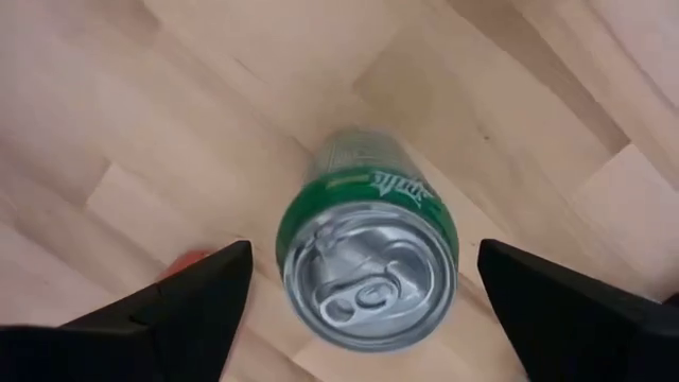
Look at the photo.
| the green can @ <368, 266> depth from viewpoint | 3.8 in |
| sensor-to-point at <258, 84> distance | 8.1 in |
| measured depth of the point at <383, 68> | 7.9 in |
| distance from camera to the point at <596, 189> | 8.6 in |
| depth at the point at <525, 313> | 3.3 in |
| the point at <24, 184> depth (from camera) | 9.1 in |
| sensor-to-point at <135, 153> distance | 8.7 in |
